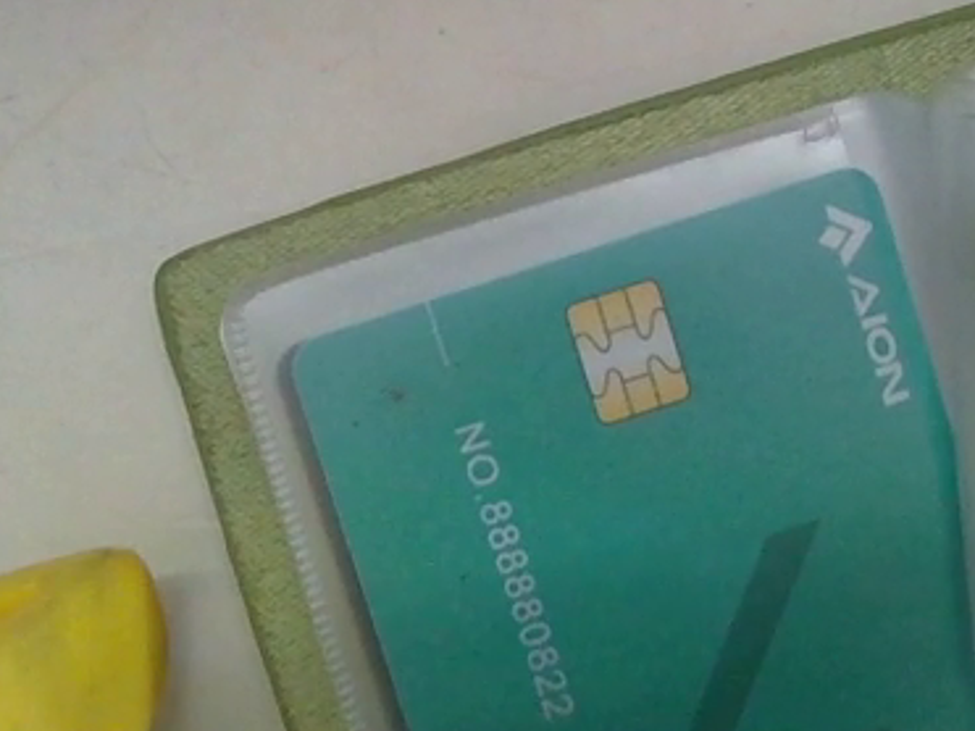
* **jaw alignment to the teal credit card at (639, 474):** right 0.00 m, then up 0.01 m
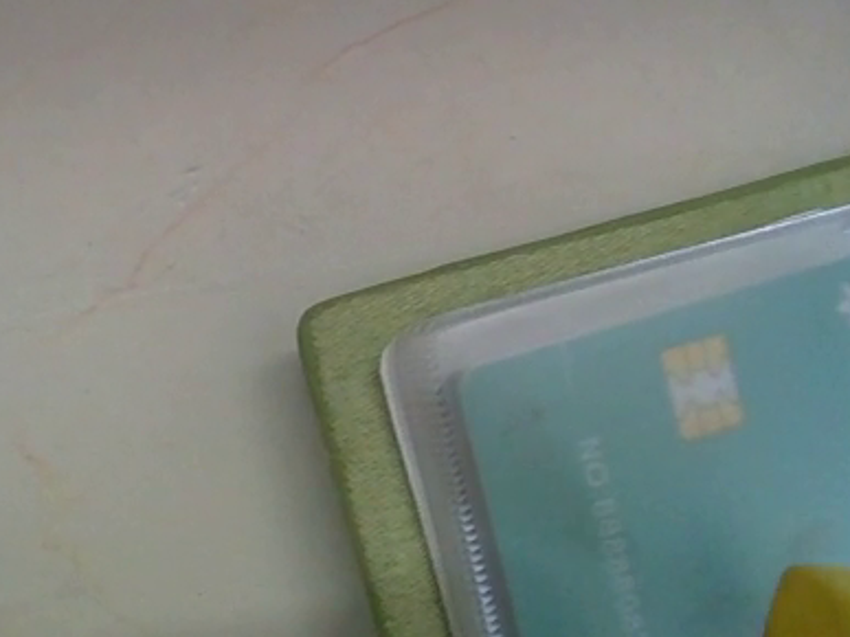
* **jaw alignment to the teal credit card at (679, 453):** right 0.04 m, then up 0.01 m
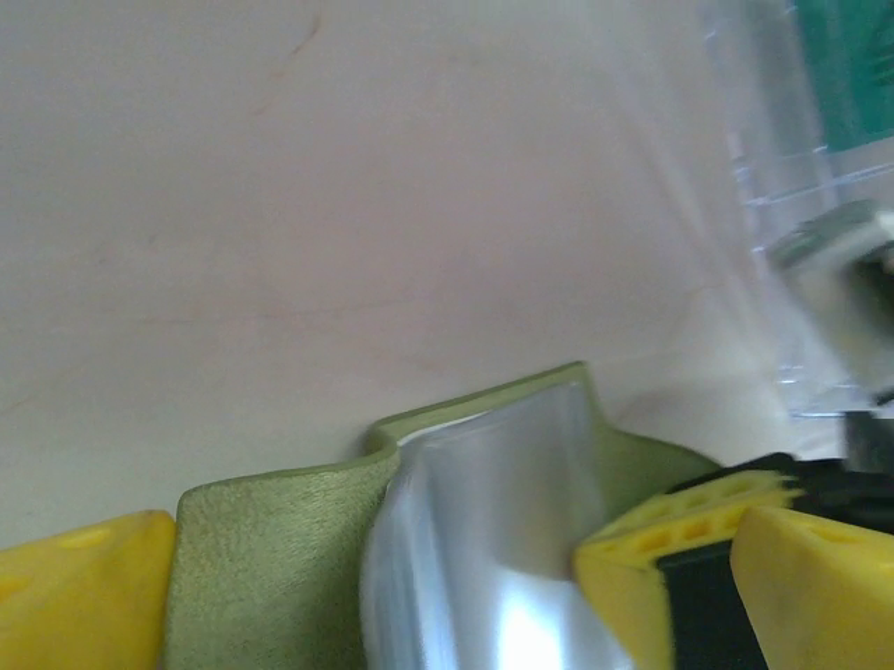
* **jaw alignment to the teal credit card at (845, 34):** right 0.16 m, then up 0.09 m
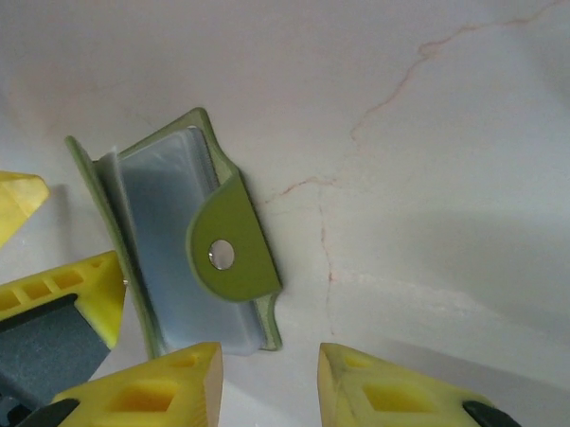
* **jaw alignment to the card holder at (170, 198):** left 0.04 m, then up 0.01 m
